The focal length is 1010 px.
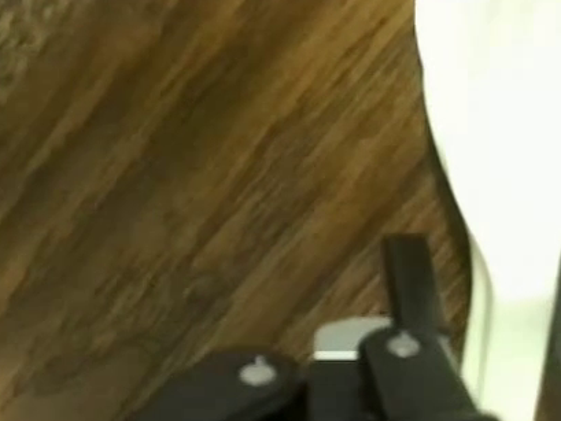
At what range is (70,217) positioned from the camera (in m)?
0.18

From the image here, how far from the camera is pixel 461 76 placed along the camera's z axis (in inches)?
6.70

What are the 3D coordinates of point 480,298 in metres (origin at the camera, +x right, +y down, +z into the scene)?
(0.037, 0.016, 0.186)

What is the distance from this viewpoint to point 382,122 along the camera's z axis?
0.582 ft

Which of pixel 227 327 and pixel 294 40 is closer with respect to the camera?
pixel 294 40

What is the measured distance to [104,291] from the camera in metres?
0.19

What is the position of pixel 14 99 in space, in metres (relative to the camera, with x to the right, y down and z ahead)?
(-0.046, -0.019, 0.174)

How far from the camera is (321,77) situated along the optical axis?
0.17m

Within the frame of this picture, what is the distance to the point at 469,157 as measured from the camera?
175 mm

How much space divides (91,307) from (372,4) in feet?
0.25

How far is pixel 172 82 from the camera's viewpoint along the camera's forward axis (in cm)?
17.4

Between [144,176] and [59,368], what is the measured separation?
0.04m

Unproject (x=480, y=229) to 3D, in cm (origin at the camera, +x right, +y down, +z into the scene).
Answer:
(3.6, 0.3, 17.9)

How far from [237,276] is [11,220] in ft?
0.14

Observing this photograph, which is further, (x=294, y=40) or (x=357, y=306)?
(x=357, y=306)

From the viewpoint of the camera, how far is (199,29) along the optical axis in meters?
0.17

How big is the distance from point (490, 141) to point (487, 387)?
0.162ft

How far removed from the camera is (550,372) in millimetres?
199
